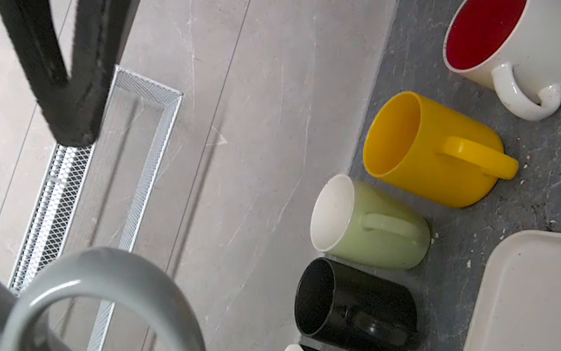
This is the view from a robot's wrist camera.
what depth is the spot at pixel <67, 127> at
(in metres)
0.102

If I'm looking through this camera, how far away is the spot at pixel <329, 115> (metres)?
0.712

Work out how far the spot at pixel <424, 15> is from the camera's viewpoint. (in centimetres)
63.3

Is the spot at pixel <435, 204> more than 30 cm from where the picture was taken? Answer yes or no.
Yes

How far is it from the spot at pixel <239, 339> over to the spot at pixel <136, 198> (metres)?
0.268

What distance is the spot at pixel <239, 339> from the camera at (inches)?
25.7

